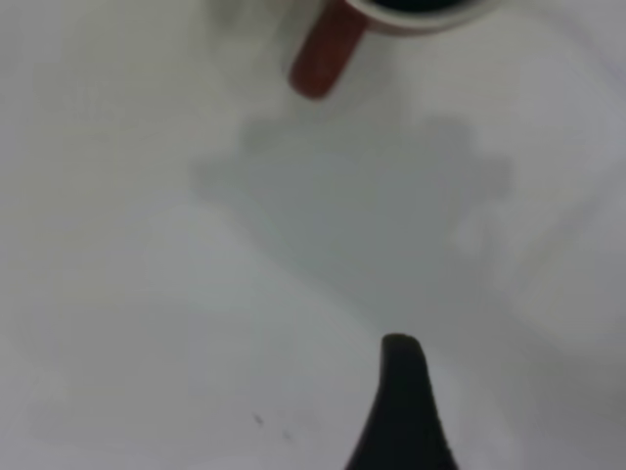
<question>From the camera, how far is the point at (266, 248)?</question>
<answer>327 mm.</answer>
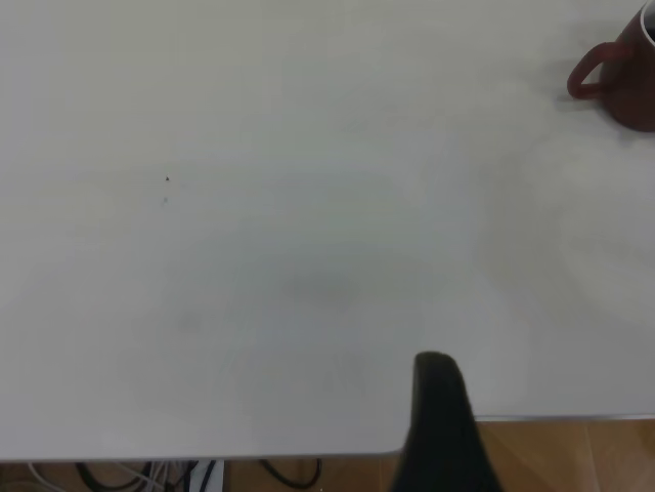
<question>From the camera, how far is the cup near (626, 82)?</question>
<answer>521 mm.</answer>
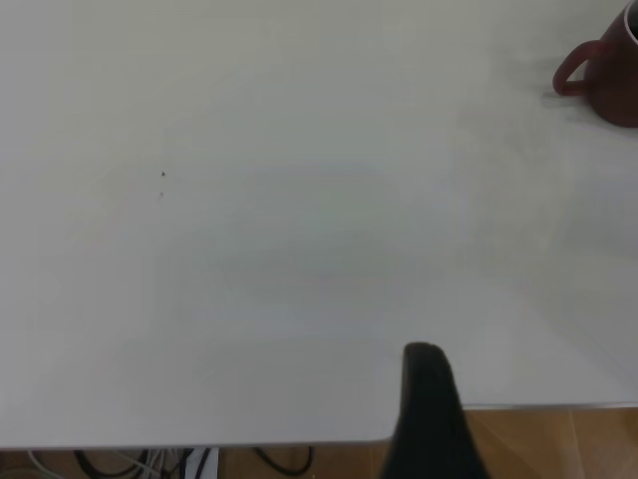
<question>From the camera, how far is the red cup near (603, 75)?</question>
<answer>527 mm.</answer>
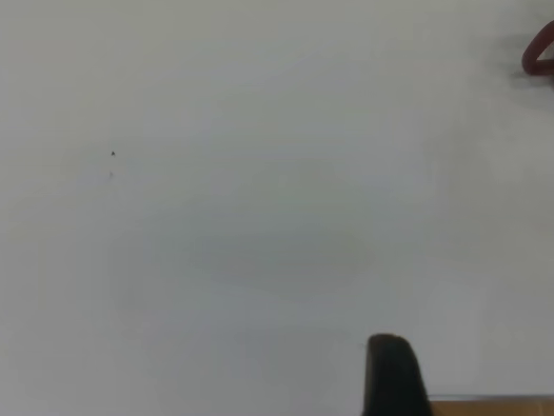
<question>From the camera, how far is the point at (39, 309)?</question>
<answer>492 mm.</answer>
